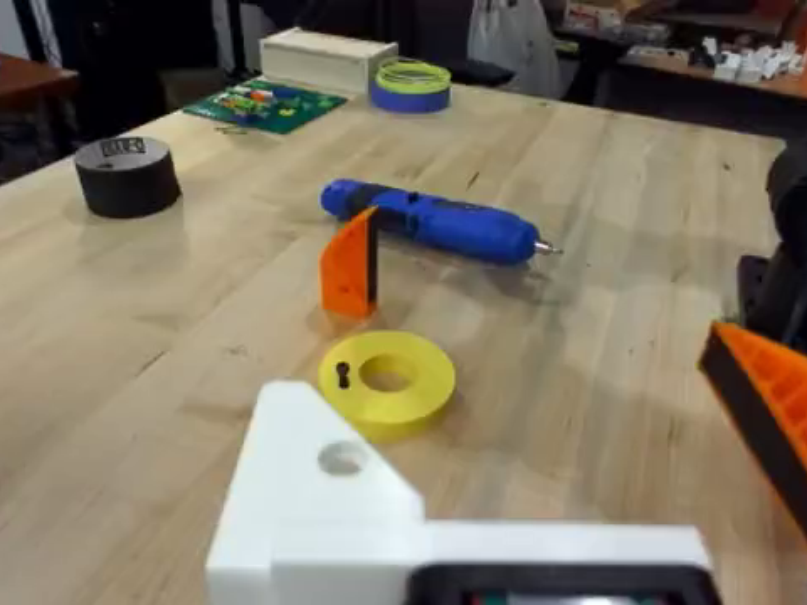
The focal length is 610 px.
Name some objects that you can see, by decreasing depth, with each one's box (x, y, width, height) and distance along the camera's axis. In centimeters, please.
white plastic bag: [467, 0, 95, 99], 156.5 cm
white box: [261, 29, 137, 65], 91.7 cm
blue tape roll: [370, 81, 81, 33], 87.0 cm
green circuit board: [183, 79, 163, 55], 84.1 cm
black tape roll: [74, 138, 108, 80], 56.1 cm
blue electric screwdriver: [321, 180, 241, 84], 51.8 cm
orange plastic wedge: [319, 207, 59, 111], 45.5 cm
yellow tape roll: [319, 331, 137, 111], 40.2 cm

